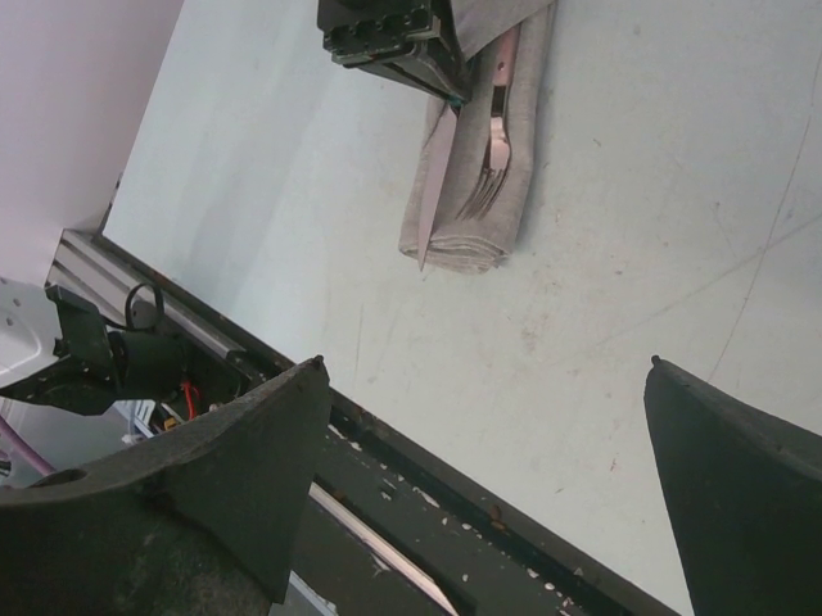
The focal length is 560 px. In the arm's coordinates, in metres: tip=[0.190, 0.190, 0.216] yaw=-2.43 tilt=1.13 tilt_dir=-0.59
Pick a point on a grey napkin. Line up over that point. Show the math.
Grey napkin: pixel (469, 247)
Spot straight below the gripper: (658, 386)
Error right in the image ≈ -0.112 m
Error up in the image ≈ 0.092 m
Image right, in the arm's axes = (cos(yaw), sin(yaw)) = (cos(-2.43), sin(-2.43)) = (-0.757, -0.653)
Image up, in the arm's axes = (-sin(yaw), cos(yaw)) = (0.653, -0.757)
Move = error right * image right + error up * image up = -0.112 * (-0.757, -0.653) + 0.092 * (0.653, -0.757) = (0.145, 0.003) m
Target = tip + move = (0.190, 0.190) + (0.145, 0.003) = (0.335, 0.193) m
Length of the move = sqrt(0.145^2 + 0.003^2) = 0.145 m
Lined up to begin with (within 0.02 m)? 0.145 >= 0.02, so no
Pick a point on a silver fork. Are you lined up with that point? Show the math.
Silver fork: pixel (496, 157)
Spot straight below the gripper: (658, 386)
Error right in the image ≈ -0.097 m
Error up in the image ≈ 0.156 m
Image right, in the arm's axes = (cos(yaw), sin(yaw)) = (cos(-2.43), sin(-2.43)) = (-0.757, -0.653)
Image up, in the arm's axes = (-sin(yaw), cos(yaw)) = (0.653, -0.757)
Move = error right * image right + error up * image up = -0.097 * (-0.757, -0.653) + 0.156 * (0.653, -0.757) = (0.175, -0.055) m
Target = tip + move = (0.190, 0.190) + (0.175, -0.055) = (0.365, 0.135) m
Length of the move = sqrt(0.175^2 + (-0.055)^2) = 0.183 m
Lined up (within 0.02 m)? 0.183 >= 0.02, so no
